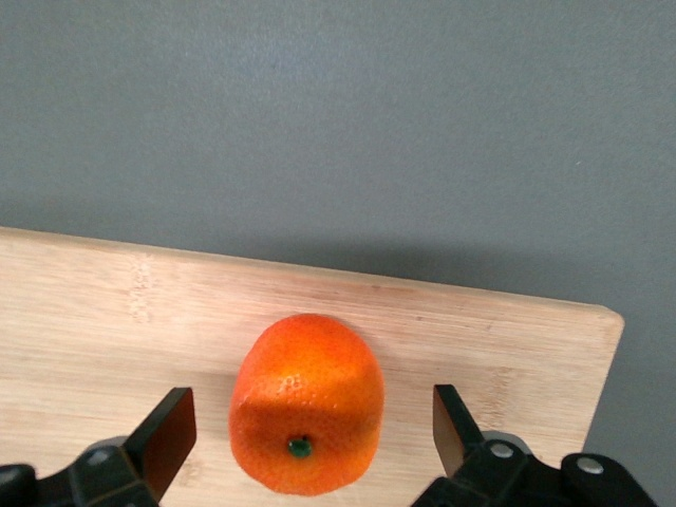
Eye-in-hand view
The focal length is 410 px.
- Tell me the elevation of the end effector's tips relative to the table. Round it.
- 6 centimetres.
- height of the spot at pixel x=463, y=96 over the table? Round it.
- 0 centimetres.
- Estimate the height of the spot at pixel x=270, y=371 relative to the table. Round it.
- 6 centimetres.
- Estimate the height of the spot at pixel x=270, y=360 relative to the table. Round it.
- 6 centimetres.
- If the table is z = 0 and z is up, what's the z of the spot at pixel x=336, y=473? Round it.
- 7 centimetres.
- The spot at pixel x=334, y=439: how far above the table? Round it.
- 7 centimetres.
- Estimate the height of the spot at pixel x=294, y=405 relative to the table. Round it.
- 7 centimetres.
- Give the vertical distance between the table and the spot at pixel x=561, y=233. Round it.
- 0 centimetres.
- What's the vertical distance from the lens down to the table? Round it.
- 20 centimetres.
